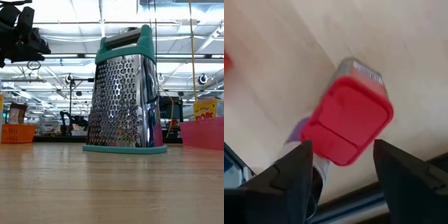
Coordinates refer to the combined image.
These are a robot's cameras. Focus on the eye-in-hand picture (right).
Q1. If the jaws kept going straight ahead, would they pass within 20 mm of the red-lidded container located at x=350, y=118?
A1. yep

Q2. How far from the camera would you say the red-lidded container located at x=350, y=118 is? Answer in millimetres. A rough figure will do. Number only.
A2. 140

